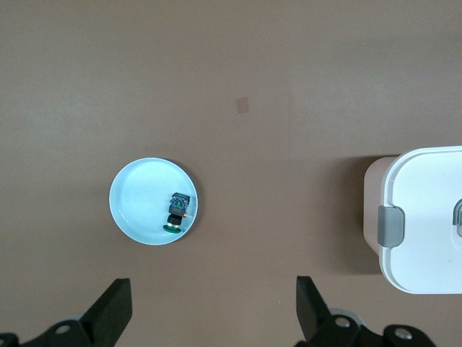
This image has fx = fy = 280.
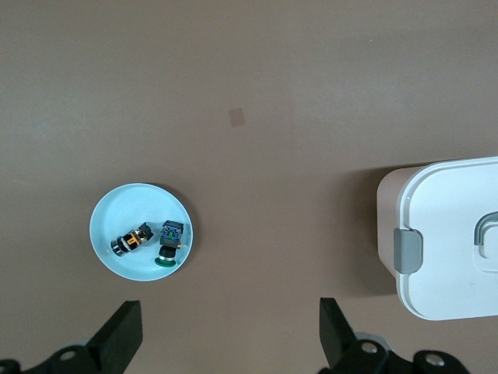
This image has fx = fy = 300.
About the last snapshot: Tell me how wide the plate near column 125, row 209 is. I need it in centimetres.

~18.5 centimeters

